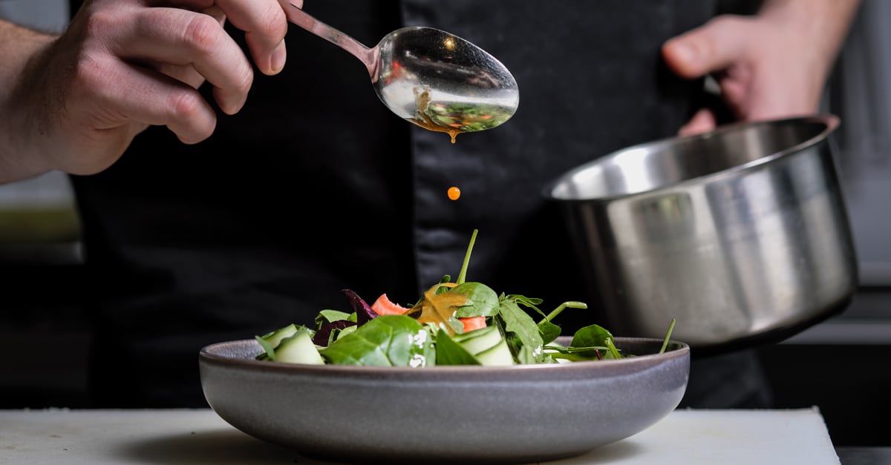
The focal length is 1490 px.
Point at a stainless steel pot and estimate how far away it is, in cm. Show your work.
Position in the image: (716, 233)
Endpoints: (575, 238), (850, 230)
Size in pixels = √((850 − 575)² + (238 − 230)²) = 275 px
True size ≈ 14.9 cm
Depth = focal length × true size / size in pixels = 1490 × 14.9 / 275 = 80.7 cm
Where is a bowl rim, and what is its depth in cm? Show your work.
Position in the image: (441, 372)
Endpoints: (202, 362), (687, 354)
Size in pixels = √((687 − 202)² + (362 − 354)²) = 485 px
True size ≈ 19.7 cm
Depth = focal length × true size / size in pixels = 1490 × 19.7 / 485 = 60.5 cm
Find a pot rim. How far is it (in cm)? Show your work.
Position in the image: (707, 177)
Endpoints: (544, 193), (838, 124)
Size in pixels = √((838 − 544)² + (193 − 124)²) = 302 px
True size ≈ 17.1 cm
Depth = focal length × true size / size in pixels = 1490 × 17.1 / 302 = 84.4 cm
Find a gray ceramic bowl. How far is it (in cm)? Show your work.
Position in the image: (445, 406)
Endpoints: (213, 406), (676, 406)
Size in pixels = 676 − 213 = 463 px
True size ≈ 18.9 cm
Depth = focal length × true size / size in pixels = 1490 × 18.9 / 463 = 60.8 cm
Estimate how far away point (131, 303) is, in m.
0.96
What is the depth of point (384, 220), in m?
0.95
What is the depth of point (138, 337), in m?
0.96
